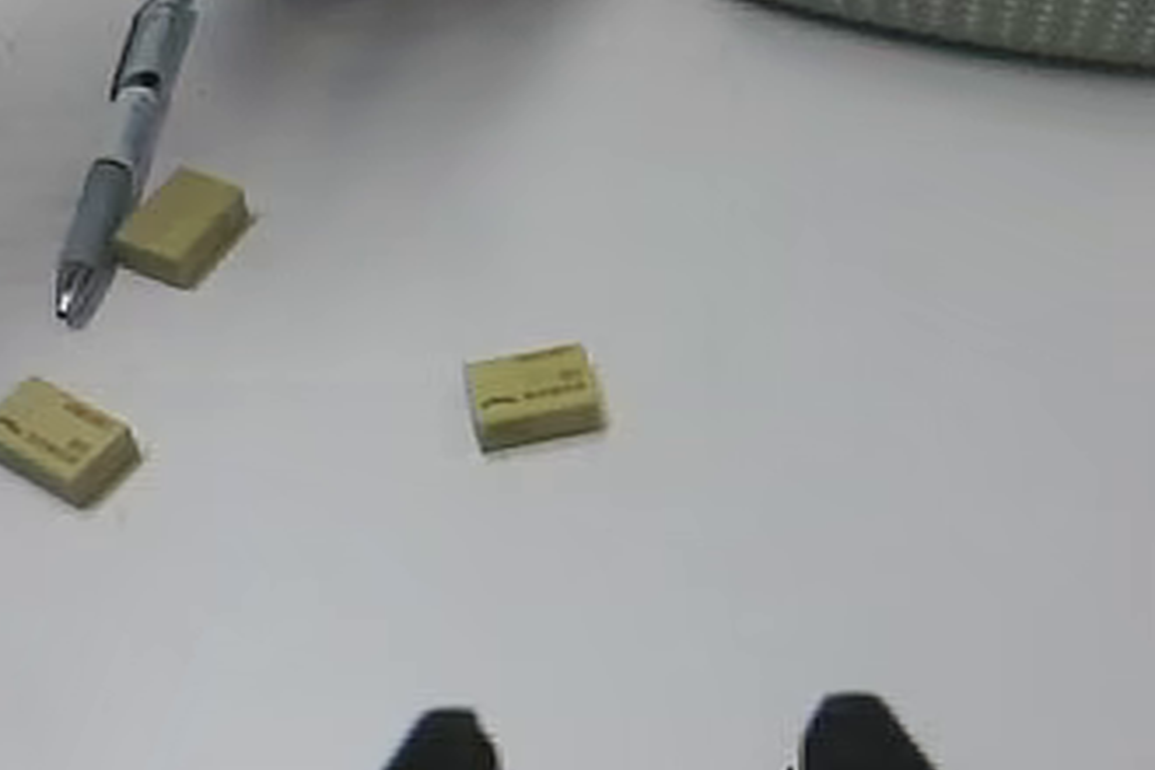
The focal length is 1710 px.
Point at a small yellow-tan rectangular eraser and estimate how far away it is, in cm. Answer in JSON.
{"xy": [47, 435], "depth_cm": 41.2}
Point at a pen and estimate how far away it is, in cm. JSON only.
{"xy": [148, 68], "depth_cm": 49.8}
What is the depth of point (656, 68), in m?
0.515
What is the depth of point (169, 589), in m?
0.398
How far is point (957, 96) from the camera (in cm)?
50.9
